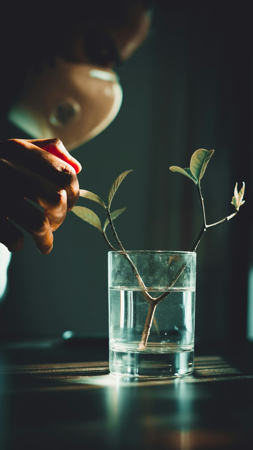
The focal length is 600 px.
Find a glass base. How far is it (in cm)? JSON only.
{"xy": [151, 363], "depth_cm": 51.8}
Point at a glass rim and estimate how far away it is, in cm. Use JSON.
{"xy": [150, 252], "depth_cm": 52.5}
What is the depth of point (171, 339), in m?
0.53
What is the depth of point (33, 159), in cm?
52.2
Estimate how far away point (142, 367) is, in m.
0.52
